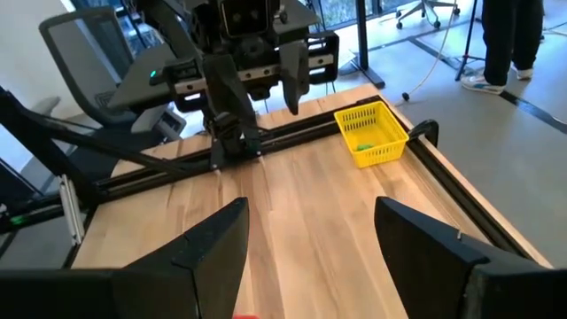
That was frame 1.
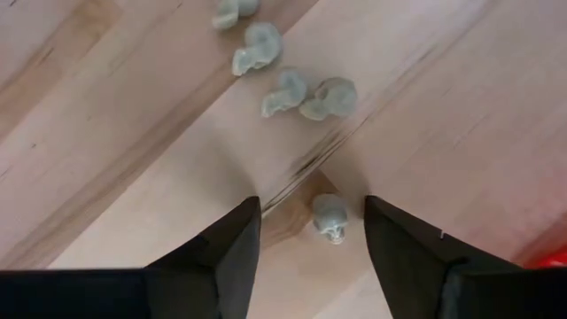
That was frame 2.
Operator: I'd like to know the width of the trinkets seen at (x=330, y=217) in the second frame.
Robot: 1.2 centimeters
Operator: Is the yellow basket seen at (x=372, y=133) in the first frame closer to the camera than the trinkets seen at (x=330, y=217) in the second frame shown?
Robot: no
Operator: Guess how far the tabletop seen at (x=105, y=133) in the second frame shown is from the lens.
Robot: 10.2 centimeters
